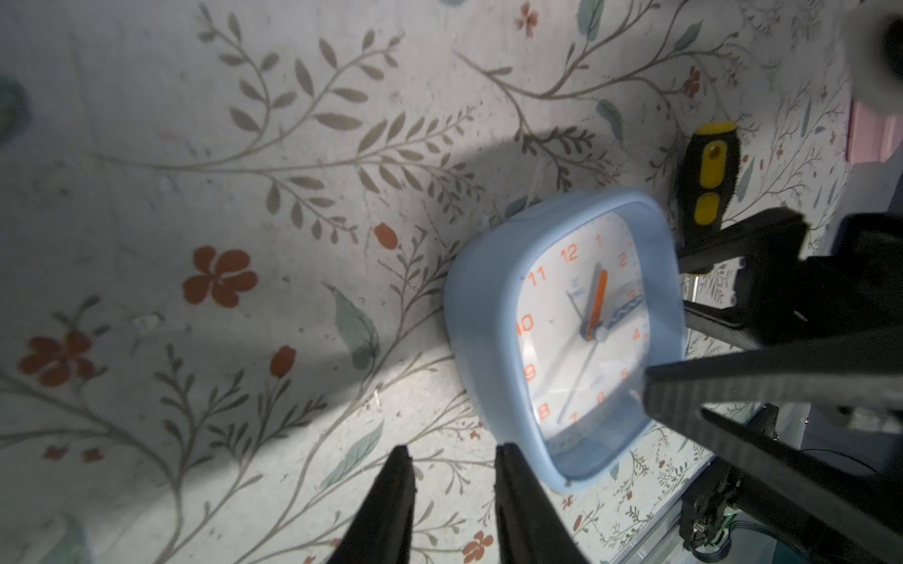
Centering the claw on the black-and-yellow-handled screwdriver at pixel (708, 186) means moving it 5 inches to the right and 2 inches up.
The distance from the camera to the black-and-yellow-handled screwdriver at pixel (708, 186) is 7 inches.
